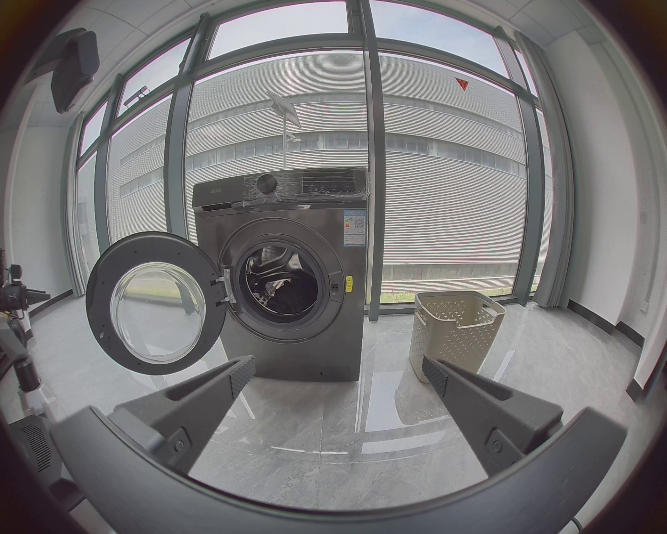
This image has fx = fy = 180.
distance from camera to the surface at x=270, y=206: 0.50 m
depth reading for the surface at x=367, y=415: 0.55 m
camera depth of the surface at x=231, y=151: 1.04 m
shallower of the surface at x=227, y=266 and the surface at x=415, y=367: the surface at x=227, y=266
3D distance between the surface at x=270, y=206 and the surface at x=227, y=266: 0.26 m
nearer to lens (the surface at x=375, y=388 / the surface at x=279, y=142): the surface at x=375, y=388
